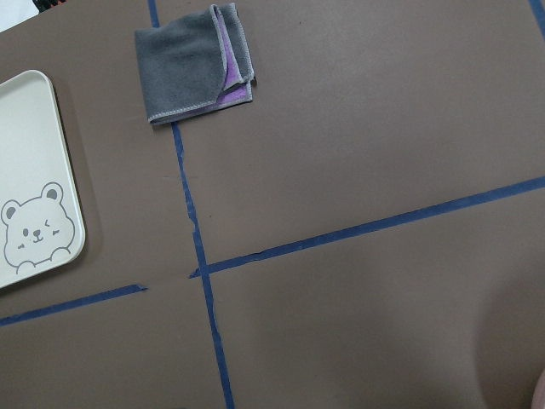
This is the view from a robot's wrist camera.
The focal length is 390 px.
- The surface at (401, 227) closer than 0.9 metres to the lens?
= yes
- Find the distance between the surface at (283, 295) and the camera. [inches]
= 16.5
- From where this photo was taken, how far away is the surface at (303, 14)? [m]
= 0.447
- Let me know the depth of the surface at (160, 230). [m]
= 0.464
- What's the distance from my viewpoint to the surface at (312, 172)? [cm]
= 42.6
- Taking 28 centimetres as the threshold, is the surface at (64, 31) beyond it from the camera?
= yes
